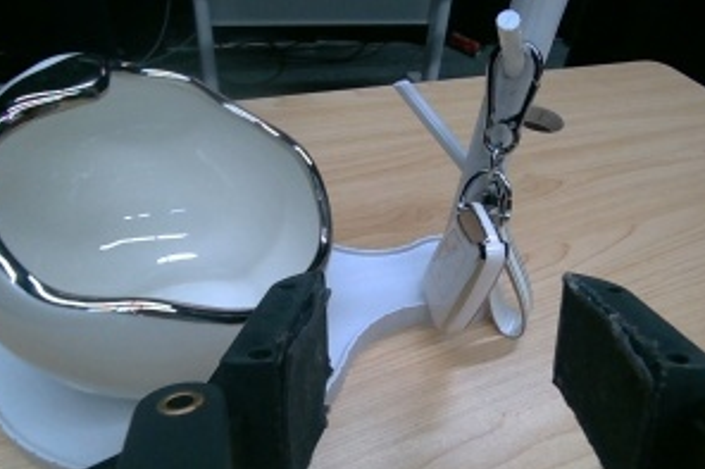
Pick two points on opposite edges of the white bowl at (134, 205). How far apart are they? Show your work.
Real span ≈ 13.0 cm
Edge pixels: (0, 339), (234, 105)
Span in the image = √((234 − 0)² + (339 − 105)²) = 331 px
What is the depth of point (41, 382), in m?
0.218
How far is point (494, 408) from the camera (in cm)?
25.4
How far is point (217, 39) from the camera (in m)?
1.883
